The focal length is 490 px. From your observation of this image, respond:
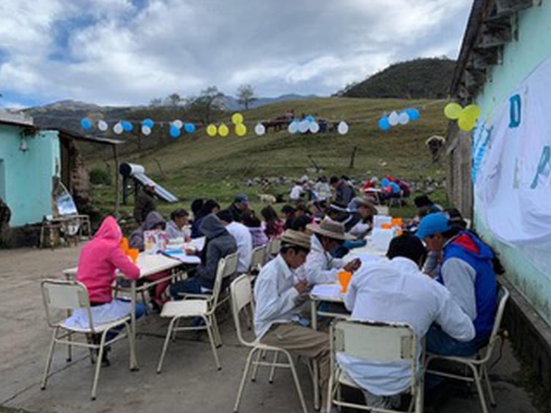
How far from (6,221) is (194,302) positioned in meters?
9.00

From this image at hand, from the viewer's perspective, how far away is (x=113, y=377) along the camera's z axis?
4.09 meters

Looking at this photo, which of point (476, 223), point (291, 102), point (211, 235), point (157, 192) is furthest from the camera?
point (291, 102)

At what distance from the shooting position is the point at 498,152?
12.7 ft

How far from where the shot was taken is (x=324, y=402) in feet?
10.4

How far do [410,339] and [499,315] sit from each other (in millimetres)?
913

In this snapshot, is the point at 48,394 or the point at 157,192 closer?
the point at 48,394

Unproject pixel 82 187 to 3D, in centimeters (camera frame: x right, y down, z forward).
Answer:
(-566, -56, 1422)

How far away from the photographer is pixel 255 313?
349 centimetres

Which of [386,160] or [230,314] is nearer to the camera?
[230,314]

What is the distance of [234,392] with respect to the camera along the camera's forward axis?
3.78 metres

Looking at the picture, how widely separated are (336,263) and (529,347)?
179 cm

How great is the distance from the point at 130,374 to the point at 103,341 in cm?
50

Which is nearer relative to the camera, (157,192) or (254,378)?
(254,378)

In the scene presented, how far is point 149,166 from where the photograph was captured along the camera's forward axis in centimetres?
4193

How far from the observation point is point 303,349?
336cm

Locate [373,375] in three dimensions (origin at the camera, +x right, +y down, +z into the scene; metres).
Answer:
(0.54, 0.93, 2.66)

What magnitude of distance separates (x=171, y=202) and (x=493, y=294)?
1819 cm

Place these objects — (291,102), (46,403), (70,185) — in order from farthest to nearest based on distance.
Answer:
1. (291,102)
2. (70,185)
3. (46,403)

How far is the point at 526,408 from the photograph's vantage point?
3451 millimetres

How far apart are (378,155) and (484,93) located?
1075 inches

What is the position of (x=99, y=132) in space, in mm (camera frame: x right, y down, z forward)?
(-14801, -6194, 40739)

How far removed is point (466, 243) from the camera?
324cm
